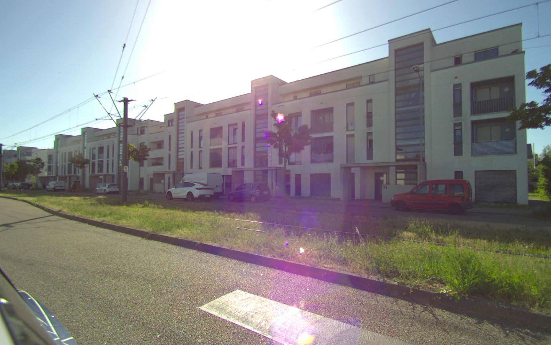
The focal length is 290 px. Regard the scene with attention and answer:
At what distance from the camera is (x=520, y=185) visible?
61.1ft

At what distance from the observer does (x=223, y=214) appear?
1262 centimetres

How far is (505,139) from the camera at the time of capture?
19.3 meters

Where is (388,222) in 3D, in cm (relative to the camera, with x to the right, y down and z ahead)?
(384, 162, 941)

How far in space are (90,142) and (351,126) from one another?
57.3 m

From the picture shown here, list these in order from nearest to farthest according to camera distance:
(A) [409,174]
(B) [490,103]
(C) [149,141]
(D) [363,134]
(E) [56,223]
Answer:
(E) [56,223]
(B) [490,103]
(D) [363,134]
(A) [409,174]
(C) [149,141]

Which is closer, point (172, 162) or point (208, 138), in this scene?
point (208, 138)

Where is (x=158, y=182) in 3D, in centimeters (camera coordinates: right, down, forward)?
(-1599, 151, 4057)

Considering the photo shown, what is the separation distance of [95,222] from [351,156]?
69.4ft

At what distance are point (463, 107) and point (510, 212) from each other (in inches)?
363

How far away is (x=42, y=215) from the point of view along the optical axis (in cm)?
1207

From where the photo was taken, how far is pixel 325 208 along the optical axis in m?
16.4

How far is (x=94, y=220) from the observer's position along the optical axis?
9776mm

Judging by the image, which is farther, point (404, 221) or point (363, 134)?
point (363, 134)

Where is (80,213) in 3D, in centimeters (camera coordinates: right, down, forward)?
(-750, 158, 1123)

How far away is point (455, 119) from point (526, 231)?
597 inches

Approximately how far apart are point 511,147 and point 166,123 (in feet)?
144

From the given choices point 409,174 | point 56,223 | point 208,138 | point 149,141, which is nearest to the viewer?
point 56,223

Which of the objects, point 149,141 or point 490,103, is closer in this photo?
point 490,103

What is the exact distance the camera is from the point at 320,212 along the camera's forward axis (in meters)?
13.6

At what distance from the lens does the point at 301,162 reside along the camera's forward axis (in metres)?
29.1

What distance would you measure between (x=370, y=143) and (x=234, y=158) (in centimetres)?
1667

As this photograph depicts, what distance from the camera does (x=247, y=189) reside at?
75.9ft
